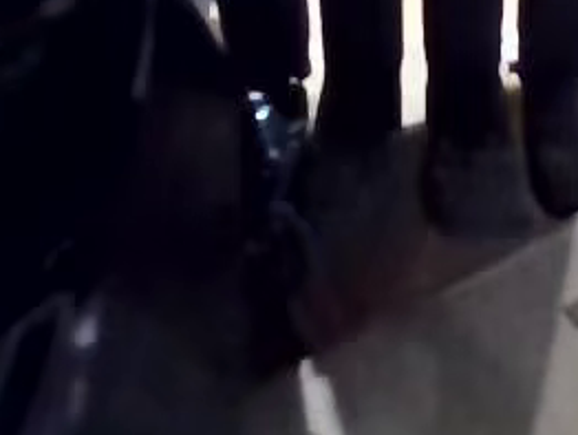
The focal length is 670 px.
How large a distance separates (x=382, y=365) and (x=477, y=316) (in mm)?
17

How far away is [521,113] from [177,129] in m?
0.059

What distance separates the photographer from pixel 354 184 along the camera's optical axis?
4.11 inches

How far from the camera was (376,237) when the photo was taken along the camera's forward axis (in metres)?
0.106

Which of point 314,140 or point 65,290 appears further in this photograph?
point 314,140

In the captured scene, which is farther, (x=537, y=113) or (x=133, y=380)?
(x=537, y=113)

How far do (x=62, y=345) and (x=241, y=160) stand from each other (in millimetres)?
44

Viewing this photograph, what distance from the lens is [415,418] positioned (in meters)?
0.106

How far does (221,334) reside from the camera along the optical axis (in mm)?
70

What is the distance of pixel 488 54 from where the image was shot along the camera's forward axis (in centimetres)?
9.7

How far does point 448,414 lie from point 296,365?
2.4cm

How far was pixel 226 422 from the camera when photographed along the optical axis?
0.072m

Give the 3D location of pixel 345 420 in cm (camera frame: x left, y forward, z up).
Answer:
(-0.9, 10.8, -3.1)

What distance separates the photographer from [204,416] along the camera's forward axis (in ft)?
0.227

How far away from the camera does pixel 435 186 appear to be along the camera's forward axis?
10.6cm

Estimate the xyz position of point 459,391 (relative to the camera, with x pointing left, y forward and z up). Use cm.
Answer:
(-2.7, 10.6, -2.7)

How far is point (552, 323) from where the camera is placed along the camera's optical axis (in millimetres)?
107

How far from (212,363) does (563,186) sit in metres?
0.066

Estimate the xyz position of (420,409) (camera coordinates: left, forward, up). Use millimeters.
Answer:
(-21, 107, -29)

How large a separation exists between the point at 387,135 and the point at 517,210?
0.081 feet

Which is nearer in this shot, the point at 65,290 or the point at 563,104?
the point at 65,290
